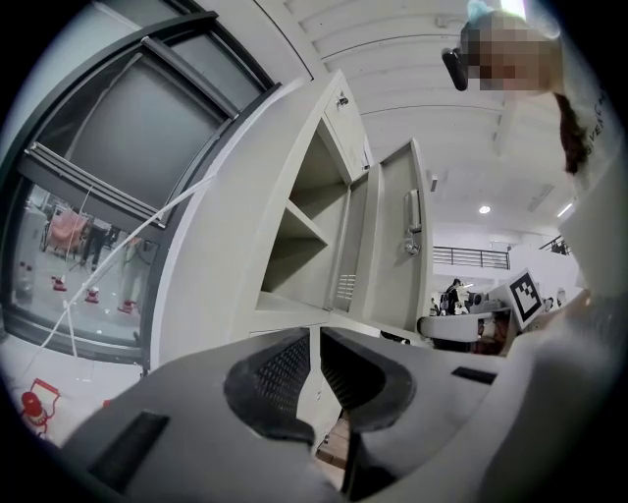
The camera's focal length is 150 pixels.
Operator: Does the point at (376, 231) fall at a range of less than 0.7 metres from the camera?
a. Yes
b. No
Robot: a.
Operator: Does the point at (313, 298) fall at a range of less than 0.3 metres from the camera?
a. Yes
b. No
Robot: b.
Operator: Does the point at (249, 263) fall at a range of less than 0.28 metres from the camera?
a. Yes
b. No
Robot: a.
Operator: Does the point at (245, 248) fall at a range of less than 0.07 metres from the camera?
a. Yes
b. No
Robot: b.
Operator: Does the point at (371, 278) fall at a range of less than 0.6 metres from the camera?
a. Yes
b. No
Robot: a.
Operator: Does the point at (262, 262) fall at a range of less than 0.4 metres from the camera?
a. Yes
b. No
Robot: a.
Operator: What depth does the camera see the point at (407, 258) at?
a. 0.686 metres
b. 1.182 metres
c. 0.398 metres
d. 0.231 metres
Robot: d.
